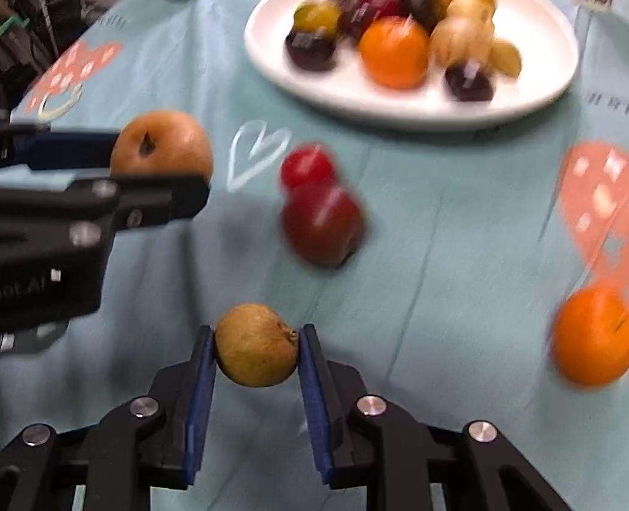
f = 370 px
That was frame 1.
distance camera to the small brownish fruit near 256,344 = 4.2 inches
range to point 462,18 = 7.8 inches
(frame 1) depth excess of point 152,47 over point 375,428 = 9.8 inches
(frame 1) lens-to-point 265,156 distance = 8.6 inches
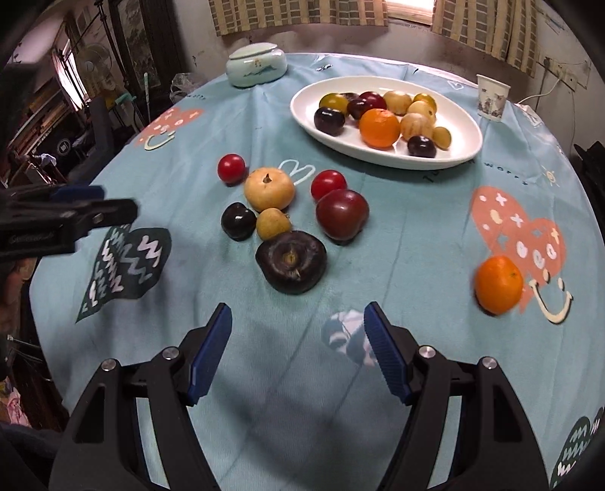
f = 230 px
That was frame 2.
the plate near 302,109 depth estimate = 10.5 inches
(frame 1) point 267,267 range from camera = 7.4 inches
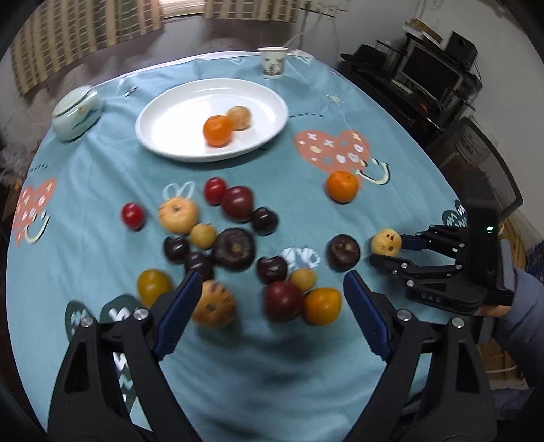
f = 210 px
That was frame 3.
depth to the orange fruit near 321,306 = 6.8 inches
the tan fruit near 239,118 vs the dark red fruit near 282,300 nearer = the dark red fruit
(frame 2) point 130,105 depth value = 54.5 inches
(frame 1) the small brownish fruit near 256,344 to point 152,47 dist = 14.1 inches
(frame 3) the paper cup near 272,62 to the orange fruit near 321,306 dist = 20.1 inches
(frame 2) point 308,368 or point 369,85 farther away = point 369,85
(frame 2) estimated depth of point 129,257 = 7.6 inches
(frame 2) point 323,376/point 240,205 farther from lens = point 240,205
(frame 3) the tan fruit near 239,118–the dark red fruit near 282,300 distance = 10.2 inches
